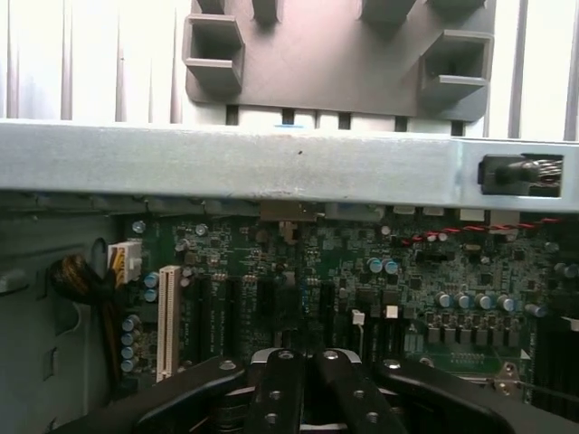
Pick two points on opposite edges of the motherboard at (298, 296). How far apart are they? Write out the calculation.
Physical span ~ 27.9 cm
Edge pixels: (126, 299), (547, 294)
Span in pixels = sqrt((547 - 126)**2 + (299 - 294)**2) = 421 px
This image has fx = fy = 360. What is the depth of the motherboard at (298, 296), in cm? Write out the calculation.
Depth = focal length * physical span / span in pixels = 360 * 27.9 / 421 = 23.9 cm
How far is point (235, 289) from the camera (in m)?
0.23
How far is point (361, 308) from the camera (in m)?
0.23
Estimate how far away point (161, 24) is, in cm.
25.1
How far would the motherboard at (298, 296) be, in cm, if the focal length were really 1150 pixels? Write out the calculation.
Depth = focal length * physical span / span in pixels = 1150 * 27.9 / 421 = 76.2 cm
